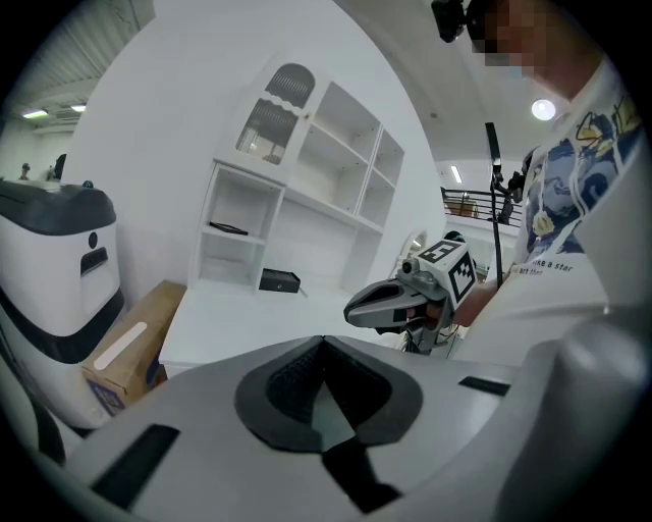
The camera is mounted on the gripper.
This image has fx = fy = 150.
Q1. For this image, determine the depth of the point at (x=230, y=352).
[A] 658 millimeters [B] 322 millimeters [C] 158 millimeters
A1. [B] 322 millimeters

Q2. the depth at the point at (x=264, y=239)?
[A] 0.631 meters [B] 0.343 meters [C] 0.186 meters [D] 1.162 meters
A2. [A] 0.631 meters

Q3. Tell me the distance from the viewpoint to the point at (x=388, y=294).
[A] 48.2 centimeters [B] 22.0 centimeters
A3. [B] 22.0 centimeters

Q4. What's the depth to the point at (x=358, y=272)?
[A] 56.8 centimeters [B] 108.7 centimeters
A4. [B] 108.7 centimeters

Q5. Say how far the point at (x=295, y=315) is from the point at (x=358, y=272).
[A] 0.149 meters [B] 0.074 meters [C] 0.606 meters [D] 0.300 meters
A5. [C] 0.606 meters

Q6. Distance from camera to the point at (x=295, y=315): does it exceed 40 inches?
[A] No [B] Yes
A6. [A] No

